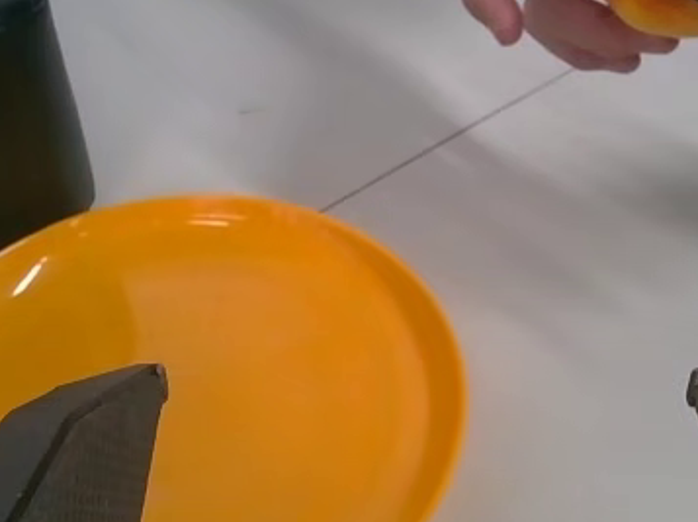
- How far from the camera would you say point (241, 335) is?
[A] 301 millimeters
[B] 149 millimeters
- [A]
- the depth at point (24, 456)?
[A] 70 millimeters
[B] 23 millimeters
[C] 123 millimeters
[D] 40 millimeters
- [A]
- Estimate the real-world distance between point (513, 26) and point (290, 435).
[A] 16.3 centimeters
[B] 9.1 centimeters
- [A]
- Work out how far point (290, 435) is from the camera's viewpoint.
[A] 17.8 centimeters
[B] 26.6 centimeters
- [B]
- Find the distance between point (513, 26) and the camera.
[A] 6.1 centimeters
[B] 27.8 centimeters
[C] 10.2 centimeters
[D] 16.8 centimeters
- [B]
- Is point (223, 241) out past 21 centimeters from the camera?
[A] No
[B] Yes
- [B]
